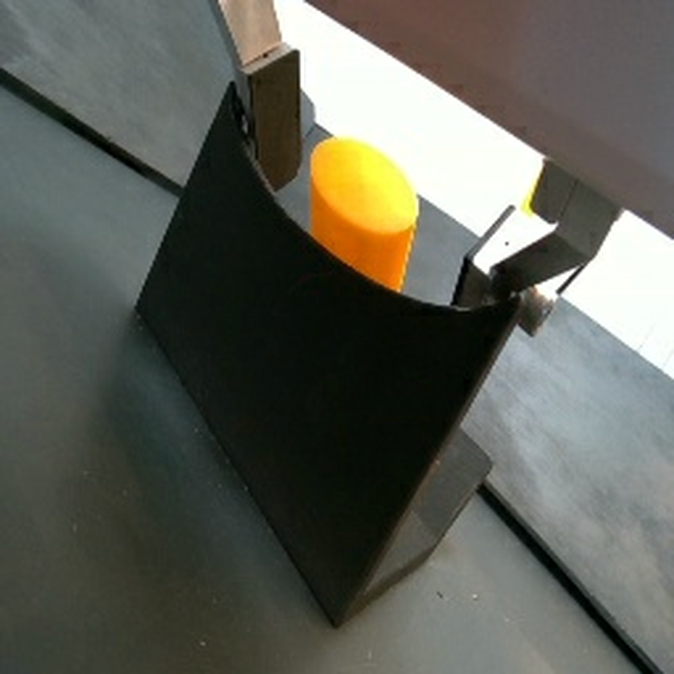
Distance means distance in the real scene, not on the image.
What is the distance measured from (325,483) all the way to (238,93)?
0.101 meters

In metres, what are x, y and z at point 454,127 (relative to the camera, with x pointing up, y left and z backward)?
(0.226, -0.177, -0.580)

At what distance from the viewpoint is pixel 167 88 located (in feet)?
1.238

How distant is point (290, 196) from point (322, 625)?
43.5 cm

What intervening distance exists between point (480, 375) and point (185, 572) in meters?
0.073

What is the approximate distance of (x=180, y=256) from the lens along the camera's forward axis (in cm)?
15.3

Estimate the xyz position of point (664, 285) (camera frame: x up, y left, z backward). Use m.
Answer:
(0.045, -0.368, -0.447)

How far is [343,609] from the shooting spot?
4.08 inches

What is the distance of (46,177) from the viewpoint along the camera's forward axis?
20.3 cm

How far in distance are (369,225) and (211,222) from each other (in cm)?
6.3

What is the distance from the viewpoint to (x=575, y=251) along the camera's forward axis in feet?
0.274

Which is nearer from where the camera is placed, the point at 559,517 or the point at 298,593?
the point at 298,593

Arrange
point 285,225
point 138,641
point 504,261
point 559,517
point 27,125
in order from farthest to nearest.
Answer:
point 559,517, point 27,125, point 285,225, point 504,261, point 138,641

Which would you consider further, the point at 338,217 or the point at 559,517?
the point at 559,517

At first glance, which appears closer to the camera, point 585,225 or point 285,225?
point 585,225

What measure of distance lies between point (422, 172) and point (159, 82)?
372 mm

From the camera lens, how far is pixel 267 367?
0.411 ft

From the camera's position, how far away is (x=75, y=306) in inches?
5.29

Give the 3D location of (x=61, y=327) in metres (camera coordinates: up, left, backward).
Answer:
(0.003, 0.079, -0.121)

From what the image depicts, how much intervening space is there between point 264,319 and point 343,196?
37 mm

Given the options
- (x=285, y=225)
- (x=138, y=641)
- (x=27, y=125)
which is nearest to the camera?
(x=138, y=641)

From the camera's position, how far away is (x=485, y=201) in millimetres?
561

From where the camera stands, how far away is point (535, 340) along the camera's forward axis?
37.5 cm
